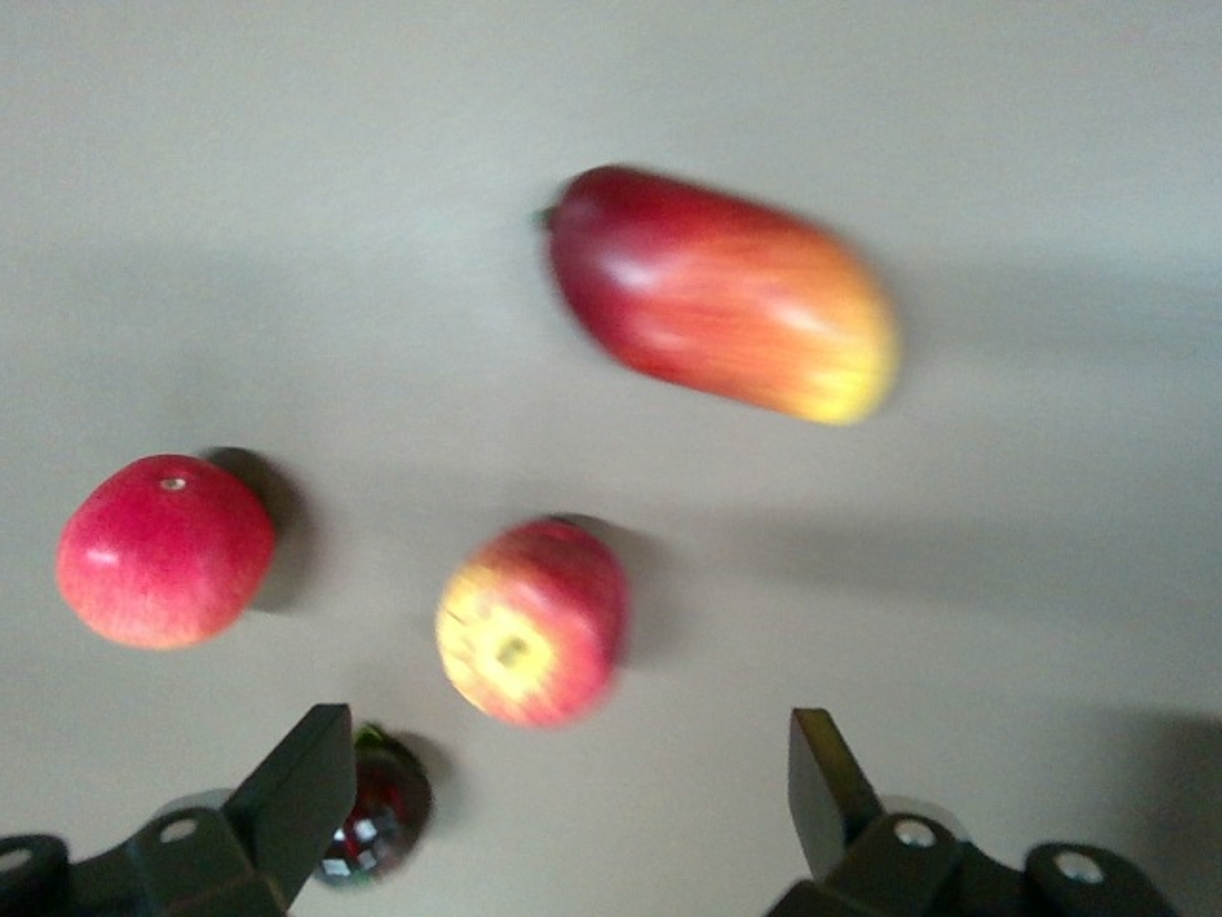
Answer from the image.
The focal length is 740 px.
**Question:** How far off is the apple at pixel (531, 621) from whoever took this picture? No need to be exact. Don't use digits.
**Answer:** twenty-five centimetres

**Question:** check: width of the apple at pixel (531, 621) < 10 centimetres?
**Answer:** yes

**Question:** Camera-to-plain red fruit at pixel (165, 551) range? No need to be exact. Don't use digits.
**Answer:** twenty-eight centimetres

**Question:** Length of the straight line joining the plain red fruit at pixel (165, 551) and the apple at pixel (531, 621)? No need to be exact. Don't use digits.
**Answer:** fifteen centimetres

